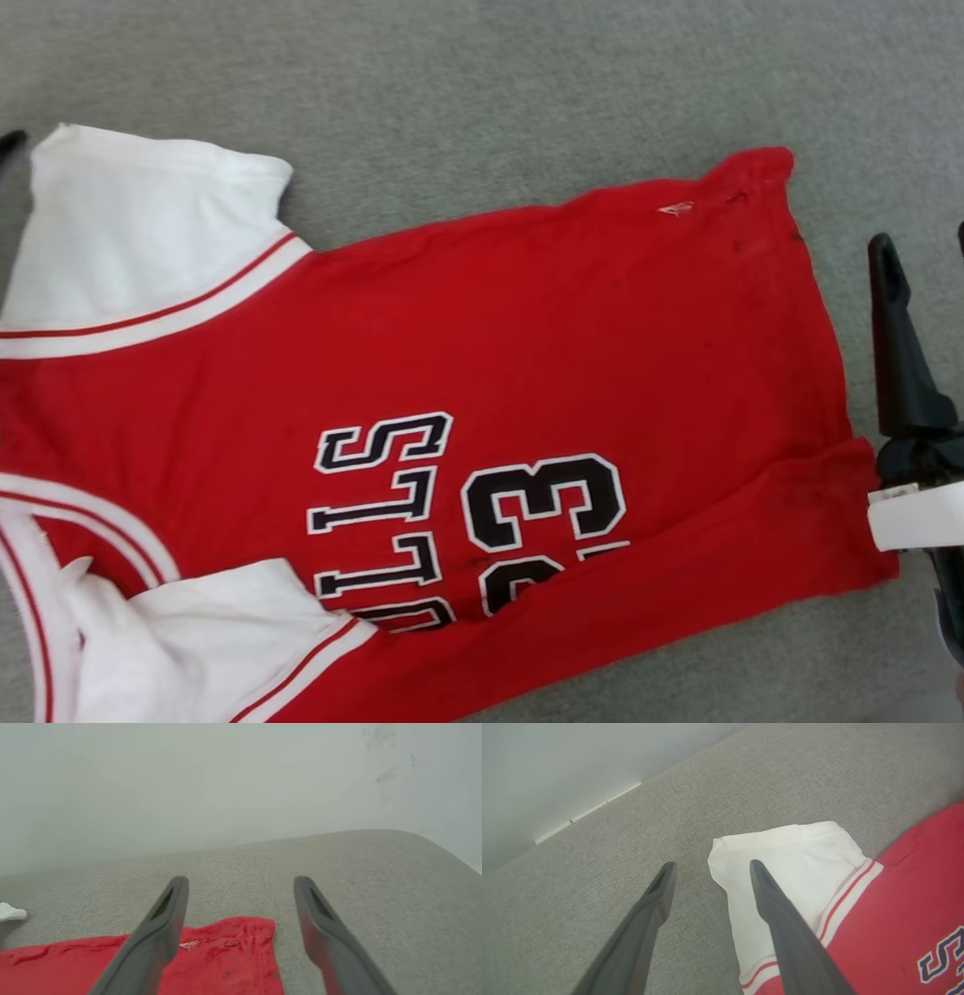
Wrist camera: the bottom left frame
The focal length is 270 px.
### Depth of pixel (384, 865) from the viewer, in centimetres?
33.2 centimetres.

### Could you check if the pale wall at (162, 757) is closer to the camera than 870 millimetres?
Yes.

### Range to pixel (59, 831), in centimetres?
57.9 centimetres.

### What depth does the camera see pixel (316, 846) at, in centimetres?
39.2 centimetres.

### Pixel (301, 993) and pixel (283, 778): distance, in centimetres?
44.1 centimetres.

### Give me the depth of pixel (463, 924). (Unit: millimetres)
243 millimetres.

